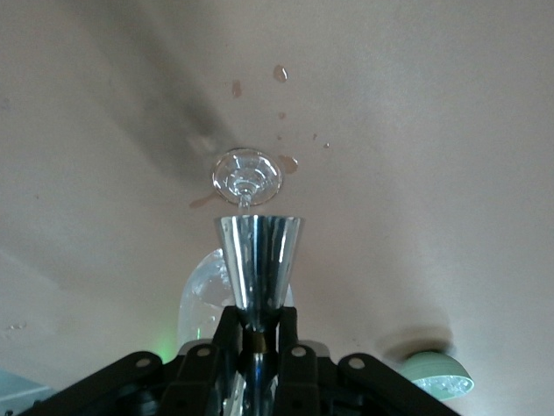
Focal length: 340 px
Is the spot at pixel (39, 326) less than 0.3 m away from where the picture was taken? Yes or no? no
Is the shiny metal measuring cup at pixel (259, 257) or the spot at pixel (235, 72) the nearer one? the shiny metal measuring cup at pixel (259, 257)
ok so the spot at pixel (124, 376) and the spot at pixel (211, 56), which one is further away from the camera in this shot the spot at pixel (211, 56)
Identify the one closer to the camera: the spot at pixel (513, 262) or the spot at pixel (109, 81). the spot at pixel (109, 81)
How far into the scene is the spot at pixel (461, 136), counting from the camera (m)? 0.31 m
If you measured straight from the spot at pixel (109, 81) to the shiny metal measuring cup at pixel (259, 257) with a ruler, what would you get (m)? 0.22 m
